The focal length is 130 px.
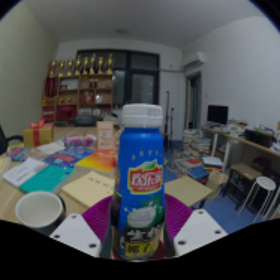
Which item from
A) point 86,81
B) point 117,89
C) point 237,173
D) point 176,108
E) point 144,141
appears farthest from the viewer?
point 176,108

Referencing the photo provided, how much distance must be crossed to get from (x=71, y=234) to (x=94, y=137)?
0.79m

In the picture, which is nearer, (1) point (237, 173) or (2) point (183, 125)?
(1) point (237, 173)

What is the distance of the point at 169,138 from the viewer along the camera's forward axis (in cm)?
380.2

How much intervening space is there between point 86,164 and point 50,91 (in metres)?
3.15

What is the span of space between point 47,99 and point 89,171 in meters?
3.24

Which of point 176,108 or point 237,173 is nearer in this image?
point 237,173

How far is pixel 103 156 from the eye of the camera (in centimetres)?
55.8

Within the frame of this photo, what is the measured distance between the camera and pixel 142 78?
3.32 meters

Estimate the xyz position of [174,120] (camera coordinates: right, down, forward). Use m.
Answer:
(1.020, -0.579, 3.762)

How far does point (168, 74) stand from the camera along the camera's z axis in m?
3.41

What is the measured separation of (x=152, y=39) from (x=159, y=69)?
0.97 m

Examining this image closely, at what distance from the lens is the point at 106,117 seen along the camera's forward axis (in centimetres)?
294.3

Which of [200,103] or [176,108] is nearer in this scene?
[200,103]

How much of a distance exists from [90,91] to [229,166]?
350.8 cm

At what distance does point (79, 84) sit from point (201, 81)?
292.9 centimetres

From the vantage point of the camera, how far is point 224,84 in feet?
6.36

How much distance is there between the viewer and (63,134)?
1.04m

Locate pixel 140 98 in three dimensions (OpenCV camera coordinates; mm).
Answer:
(3, -1137, 3427)

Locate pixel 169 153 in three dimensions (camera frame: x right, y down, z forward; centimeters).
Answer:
(75.5, 33.6, 322.9)

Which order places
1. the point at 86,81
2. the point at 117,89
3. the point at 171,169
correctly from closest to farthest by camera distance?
1. the point at 171,169
2. the point at 86,81
3. the point at 117,89

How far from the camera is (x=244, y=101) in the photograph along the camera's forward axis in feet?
4.88

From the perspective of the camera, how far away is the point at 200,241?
0.06 m
